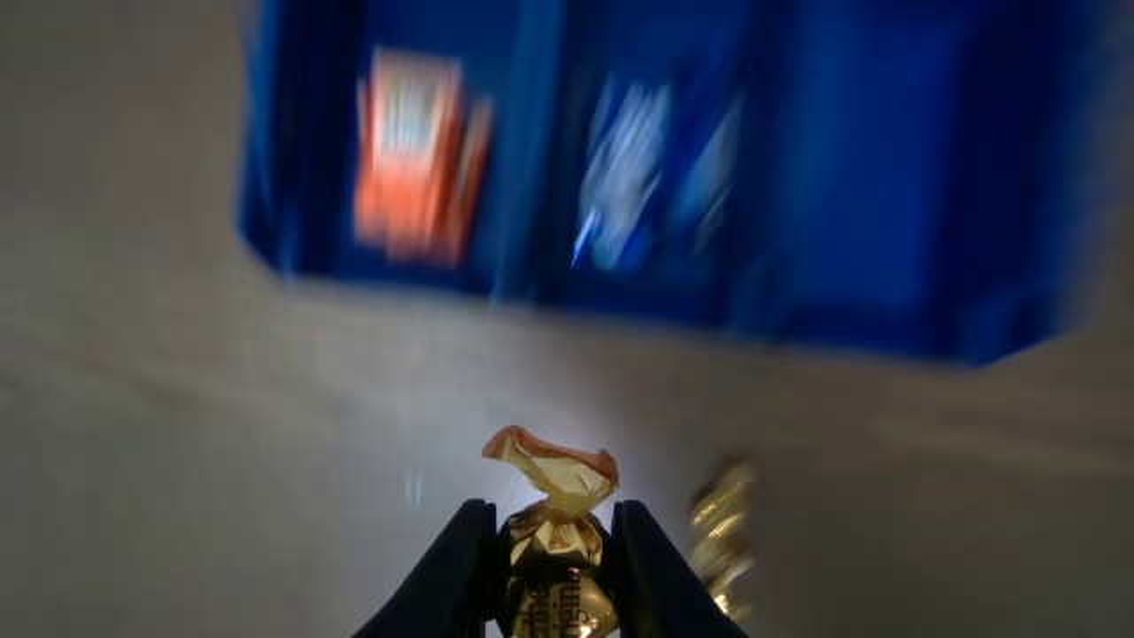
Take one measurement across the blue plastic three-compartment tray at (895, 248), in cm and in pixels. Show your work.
Real span: about 31.0 cm
Edges: (243, 181), (1074, 181)
Span in the image = 1074 - 243 = 831 px
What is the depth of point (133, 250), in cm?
29.6
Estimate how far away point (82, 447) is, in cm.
29.5
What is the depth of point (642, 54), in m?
0.283
